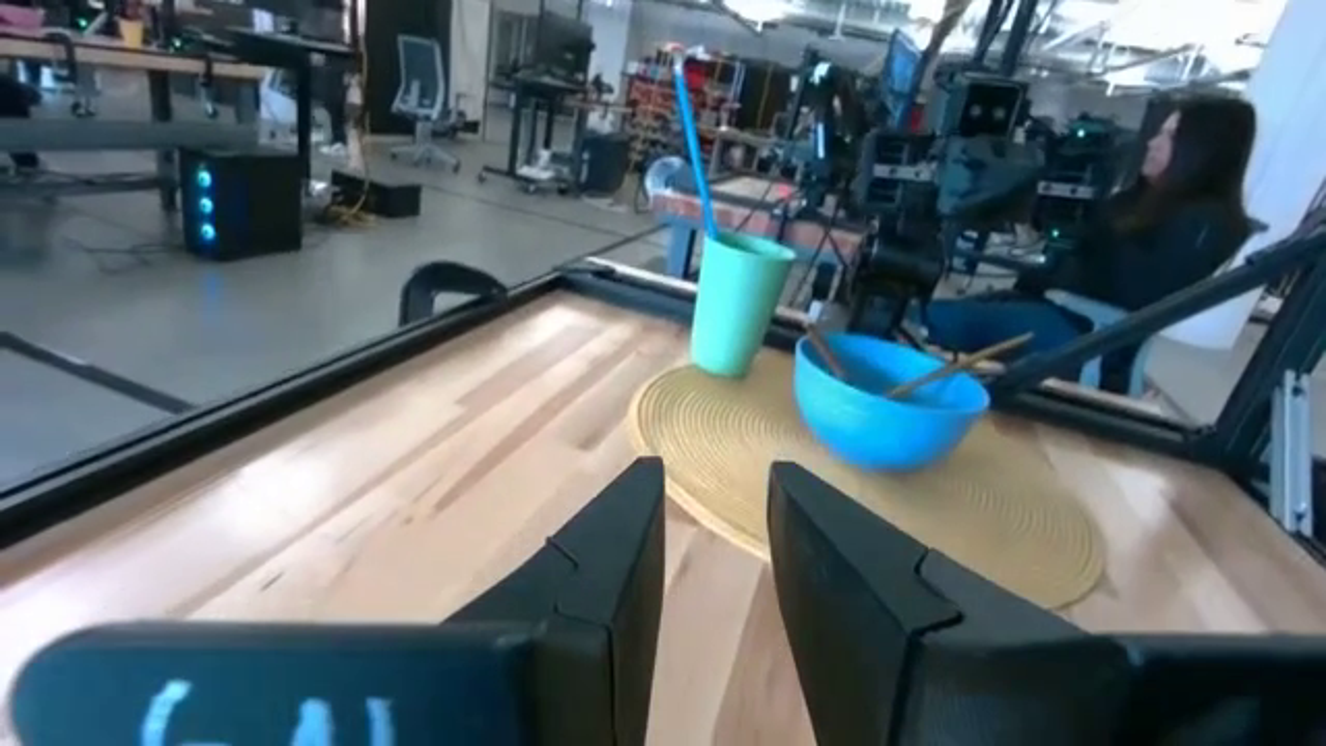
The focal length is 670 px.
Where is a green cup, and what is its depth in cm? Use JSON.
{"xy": [748, 260], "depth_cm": 59.4}
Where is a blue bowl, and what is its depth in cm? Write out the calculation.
Location: (881, 434)
Edge pixels: (793, 384), (968, 428)
Apparent span = sqrt((968 - 793)^2 + (428 - 384)^2) = 180 px
True span: about 13.0 cm
Distance = focal length * true span / apparent span = 670 * 13.0 / 180 = 48.4 cm
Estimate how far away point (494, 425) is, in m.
0.489
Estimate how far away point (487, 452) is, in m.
0.454
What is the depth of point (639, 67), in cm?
481.3
